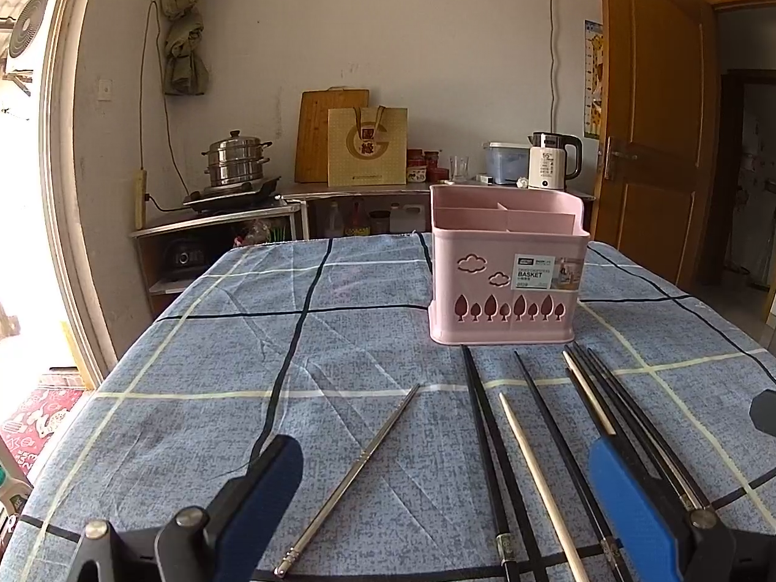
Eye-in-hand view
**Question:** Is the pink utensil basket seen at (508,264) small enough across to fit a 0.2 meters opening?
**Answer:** yep

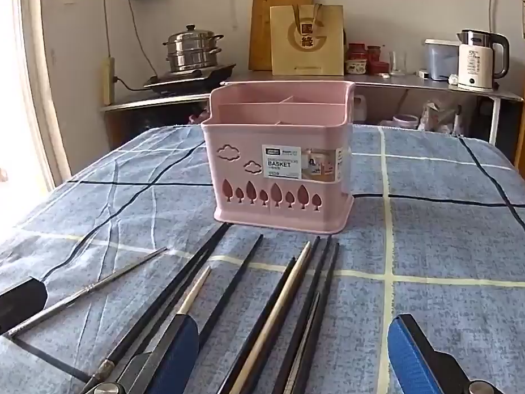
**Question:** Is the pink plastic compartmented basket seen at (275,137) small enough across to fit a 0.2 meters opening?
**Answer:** yep

